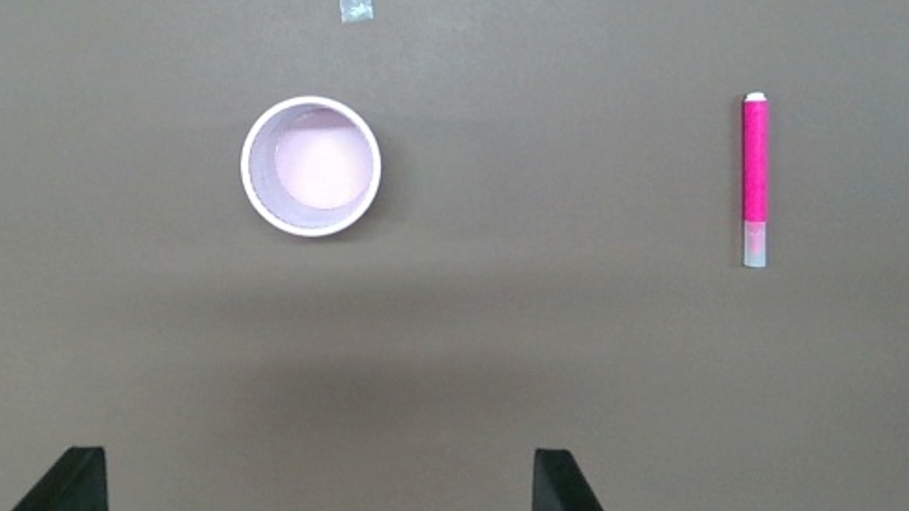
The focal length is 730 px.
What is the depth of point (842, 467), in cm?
55.9
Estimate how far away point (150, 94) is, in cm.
54.4
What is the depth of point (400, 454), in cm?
57.1
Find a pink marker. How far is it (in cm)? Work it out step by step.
Pixel: (755, 105)
Edge pixels: (755, 92), (755, 267)
Size in the image = 267 - 92 = 175 px
Actual size: about 13.1 cm
Distance = focal length * actual size / size in the image = 730 * 13.1 / 175 = 54.6 cm
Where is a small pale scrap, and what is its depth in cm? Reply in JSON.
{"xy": [355, 2], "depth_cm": 53.0}
